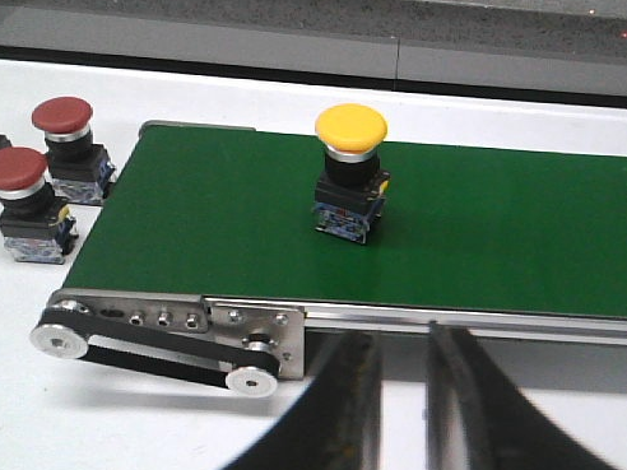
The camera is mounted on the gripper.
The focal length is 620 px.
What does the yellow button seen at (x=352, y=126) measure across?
Roughly 4 centimeters.
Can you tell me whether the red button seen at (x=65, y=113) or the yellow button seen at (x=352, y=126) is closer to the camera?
I'd say the yellow button.
